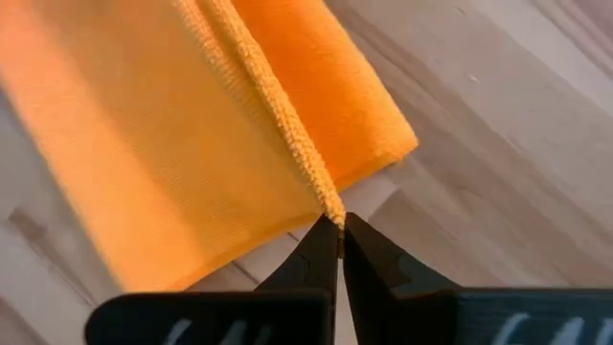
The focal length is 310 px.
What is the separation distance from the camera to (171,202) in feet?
0.52

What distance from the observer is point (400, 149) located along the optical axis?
0.452 feet

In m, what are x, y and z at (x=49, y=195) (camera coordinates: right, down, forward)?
(-0.162, 0.013, 0.188)

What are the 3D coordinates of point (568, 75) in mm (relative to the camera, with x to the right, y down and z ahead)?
(119, -46, 143)

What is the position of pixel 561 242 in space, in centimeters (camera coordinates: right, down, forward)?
(12.0, 3.3, 14.9)

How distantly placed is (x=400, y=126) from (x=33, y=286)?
0.795 ft

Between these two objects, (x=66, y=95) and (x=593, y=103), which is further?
(x=66, y=95)

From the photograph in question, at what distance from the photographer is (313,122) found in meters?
0.14

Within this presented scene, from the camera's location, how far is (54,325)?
7.70 inches

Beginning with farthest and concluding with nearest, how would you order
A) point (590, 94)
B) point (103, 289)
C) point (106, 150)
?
point (103, 289)
point (106, 150)
point (590, 94)

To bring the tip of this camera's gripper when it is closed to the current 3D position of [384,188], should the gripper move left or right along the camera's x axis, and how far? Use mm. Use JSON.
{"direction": "right", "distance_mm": 26}

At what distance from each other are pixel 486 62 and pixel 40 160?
25.6 cm

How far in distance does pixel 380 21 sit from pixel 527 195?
0.364 feet

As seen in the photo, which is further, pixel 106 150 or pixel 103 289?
pixel 103 289

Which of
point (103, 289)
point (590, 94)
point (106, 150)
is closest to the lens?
point (590, 94)

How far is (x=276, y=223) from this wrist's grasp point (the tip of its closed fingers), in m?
0.05

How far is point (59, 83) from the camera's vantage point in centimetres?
16.5

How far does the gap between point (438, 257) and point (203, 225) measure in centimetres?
12.0

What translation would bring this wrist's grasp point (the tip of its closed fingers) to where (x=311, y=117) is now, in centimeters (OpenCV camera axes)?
(-1.1, -4.4, 2.8)

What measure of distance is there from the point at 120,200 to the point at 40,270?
91 mm

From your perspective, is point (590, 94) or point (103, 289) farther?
point (103, 289)

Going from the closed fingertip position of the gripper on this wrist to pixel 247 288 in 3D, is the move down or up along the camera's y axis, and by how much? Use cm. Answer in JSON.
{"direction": "down", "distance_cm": 4.6}

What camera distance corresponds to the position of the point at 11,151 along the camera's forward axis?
0.19m

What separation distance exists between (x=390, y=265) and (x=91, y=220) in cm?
16.4

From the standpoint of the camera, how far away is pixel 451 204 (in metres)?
0.15

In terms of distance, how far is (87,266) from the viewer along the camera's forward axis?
7.43 inches

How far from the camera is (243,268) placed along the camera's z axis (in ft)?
0.57
